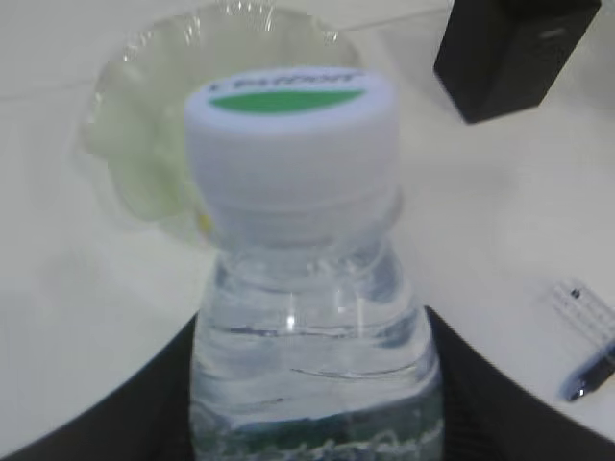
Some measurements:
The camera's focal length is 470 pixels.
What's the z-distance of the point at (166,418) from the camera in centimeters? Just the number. 7.3
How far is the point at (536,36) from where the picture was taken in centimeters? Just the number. 33.9
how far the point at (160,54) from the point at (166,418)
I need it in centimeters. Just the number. 37.4
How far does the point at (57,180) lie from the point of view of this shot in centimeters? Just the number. 38.2
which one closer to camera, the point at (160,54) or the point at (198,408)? point at (198,408)
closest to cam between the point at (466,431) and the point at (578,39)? point at (466,431)
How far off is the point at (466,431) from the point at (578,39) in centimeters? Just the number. 37.1
